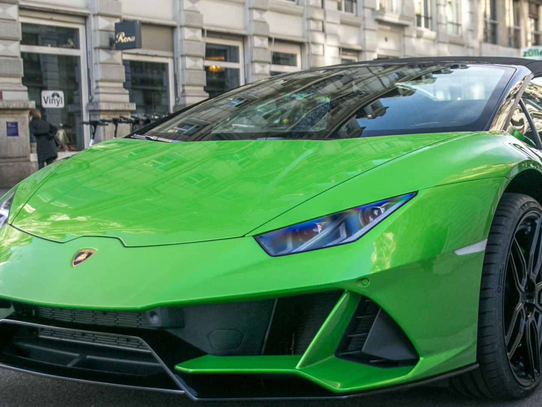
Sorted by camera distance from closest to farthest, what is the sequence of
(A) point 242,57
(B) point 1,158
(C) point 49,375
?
(C) point 49,375 < (B) point 1,158 < (A) point 242,57

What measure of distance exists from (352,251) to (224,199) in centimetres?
52

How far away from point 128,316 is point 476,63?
214 cm

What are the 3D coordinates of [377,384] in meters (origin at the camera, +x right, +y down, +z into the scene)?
(0.29, 0.49, 2.39)

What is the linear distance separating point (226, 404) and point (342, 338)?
80 cm

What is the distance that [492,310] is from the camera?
2.75m

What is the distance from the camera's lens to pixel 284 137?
3.34 meters

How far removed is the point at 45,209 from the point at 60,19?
1498 centimetres

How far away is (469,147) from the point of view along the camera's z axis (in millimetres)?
2951

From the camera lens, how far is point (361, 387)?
92.7 inches

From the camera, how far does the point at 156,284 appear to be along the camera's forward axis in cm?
243

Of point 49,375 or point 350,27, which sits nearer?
point 49,375

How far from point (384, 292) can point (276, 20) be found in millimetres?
20123

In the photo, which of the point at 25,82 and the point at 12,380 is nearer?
the point at 12,380

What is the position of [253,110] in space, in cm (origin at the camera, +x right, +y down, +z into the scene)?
(-7, -40, 388)

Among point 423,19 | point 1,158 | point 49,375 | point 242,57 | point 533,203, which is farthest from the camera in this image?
point 423,19

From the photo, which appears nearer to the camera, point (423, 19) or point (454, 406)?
point (454, 406)

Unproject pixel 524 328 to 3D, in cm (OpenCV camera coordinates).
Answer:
(89, 44, 303)

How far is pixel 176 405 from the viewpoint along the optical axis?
9.98ft

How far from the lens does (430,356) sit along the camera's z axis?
2.53 meters

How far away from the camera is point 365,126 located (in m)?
3.30

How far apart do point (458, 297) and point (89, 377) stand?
108 centimetres

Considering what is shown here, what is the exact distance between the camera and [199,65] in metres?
19.8
